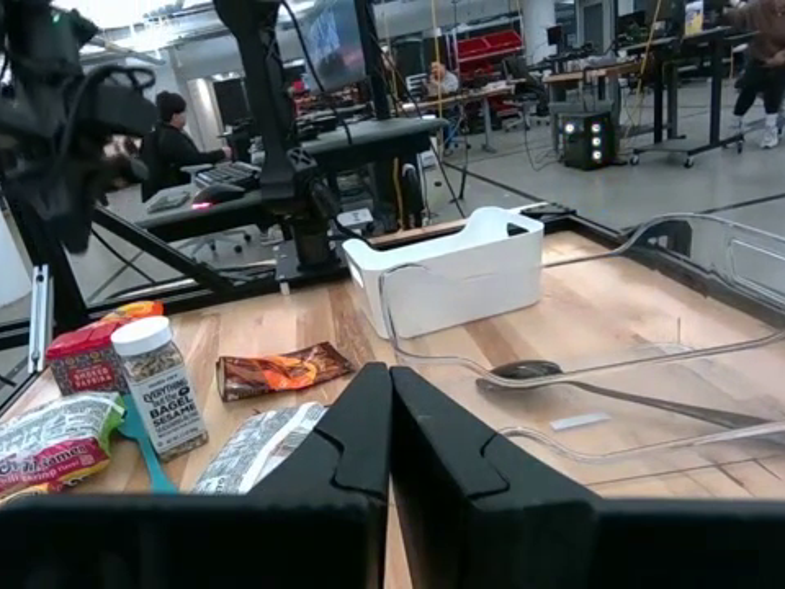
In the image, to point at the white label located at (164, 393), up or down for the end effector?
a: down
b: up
a: down
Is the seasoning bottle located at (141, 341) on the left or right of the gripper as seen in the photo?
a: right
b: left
b: left
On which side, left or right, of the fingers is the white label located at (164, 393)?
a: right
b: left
b: left
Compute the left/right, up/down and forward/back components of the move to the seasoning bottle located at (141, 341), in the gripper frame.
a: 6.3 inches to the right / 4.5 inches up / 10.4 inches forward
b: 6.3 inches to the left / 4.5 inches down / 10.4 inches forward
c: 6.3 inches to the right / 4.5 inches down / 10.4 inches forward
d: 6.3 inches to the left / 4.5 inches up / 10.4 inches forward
b: 6.3 inches to the left / 4.5 inches down / 10.4 inches forward
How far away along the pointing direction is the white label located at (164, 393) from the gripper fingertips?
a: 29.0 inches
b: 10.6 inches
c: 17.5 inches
b: 10.6 inches
